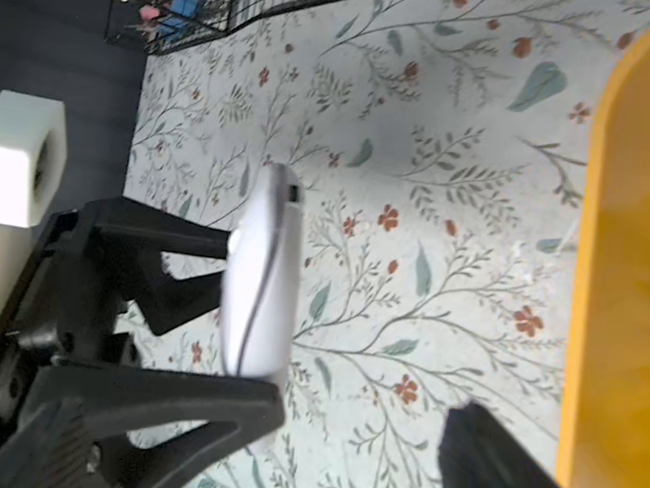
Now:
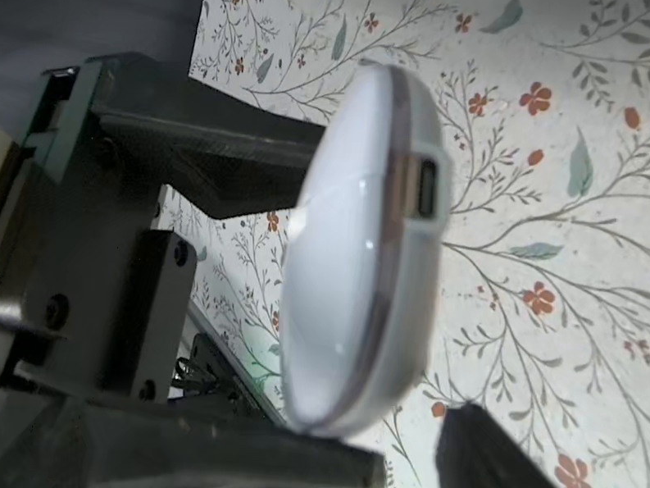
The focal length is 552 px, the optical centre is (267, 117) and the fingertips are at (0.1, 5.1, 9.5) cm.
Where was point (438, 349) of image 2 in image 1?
[338, 452]
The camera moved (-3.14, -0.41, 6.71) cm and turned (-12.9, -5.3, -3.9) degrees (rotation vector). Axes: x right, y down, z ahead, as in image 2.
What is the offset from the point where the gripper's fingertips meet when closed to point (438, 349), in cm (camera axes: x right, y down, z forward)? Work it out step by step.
Match in image 1: (338, 452)
Lens distortion: small
Corrected for the turn = (338, 452) rotated by (12.9, 5.3, 3.9) degrees = (364, 309)
Parallax in x = 364 − 438 = -74 px
Pixels from centre = 364 − 267 = 97 px
Depth = (focal length × move right − pixels from centre × move ahead) ÷ parallax = (552 × (-3.14) − 97 × 6.71) ÷ (-74) = (-1733.28 − 650.87) ÷ (-74) = -2384.15 ÷ (-74) = 32.2 cm
Right of the camera ≈ 10.0 cm
Down from the camera ≈ 12.7 cm
Offset = (right, down, depth) − fingertips = (10.0, 12.7, 32.2) − (0.1, 5.1, 9.5) = (9.9, 7.6, 22.7) cm
Between the fingers? no
